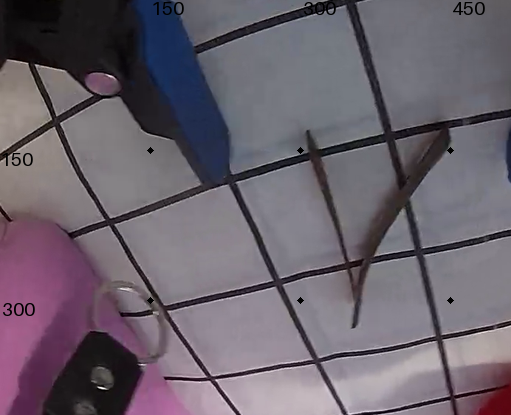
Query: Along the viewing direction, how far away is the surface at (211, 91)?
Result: 10.6cm
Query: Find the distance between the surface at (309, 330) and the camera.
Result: 14.1cm
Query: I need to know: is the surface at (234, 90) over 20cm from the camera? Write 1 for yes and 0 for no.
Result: 0
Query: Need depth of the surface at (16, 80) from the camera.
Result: 11.3cm
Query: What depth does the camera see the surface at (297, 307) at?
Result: 13.7cm
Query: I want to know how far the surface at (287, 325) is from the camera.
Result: 14.2cm
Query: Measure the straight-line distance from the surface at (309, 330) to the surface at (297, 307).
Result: 1.0cm
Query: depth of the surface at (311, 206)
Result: 11.7cm
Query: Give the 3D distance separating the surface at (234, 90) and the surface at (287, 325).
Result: 7.7cm
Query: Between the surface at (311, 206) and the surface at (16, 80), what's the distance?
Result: 9.2cm
